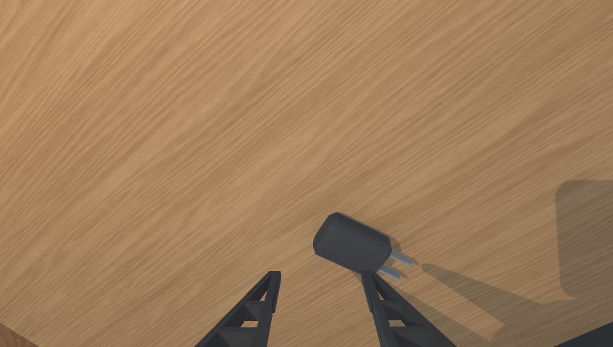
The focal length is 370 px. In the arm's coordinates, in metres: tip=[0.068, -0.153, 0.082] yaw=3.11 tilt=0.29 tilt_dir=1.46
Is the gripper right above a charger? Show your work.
Charger: at (356, 246)
Where the gripper would land: (321, 192)
Gap right in the image ~ 0.020 m
Gap up in the image ~ -0.025 m
Image right, in the arm's axes = (cos(yaw), sin(yaw)) = (cos(3.11), sin(3.11)) = (-1.000, 0.032)
Image up, in the arm's axes = (-sin(yaw), cos(yaw)) = (-0.032, -1.000)
Move = gap right * image right + gap up * image up = 0.020 * (-1.000, 0.032) + (-0.025) * (-0.032, -1.000) = (-0.019, 0.026) m
New position = tip + move = (0.068, -0.153) + (-0.019, 0.026) = (0.049, -0.127) m
Length of the move = sqrt((-0.019)**2 + 0.026**2) = 0.032 m
Lined up (within 0.02 m)? 0.032 >= 0.02, so no
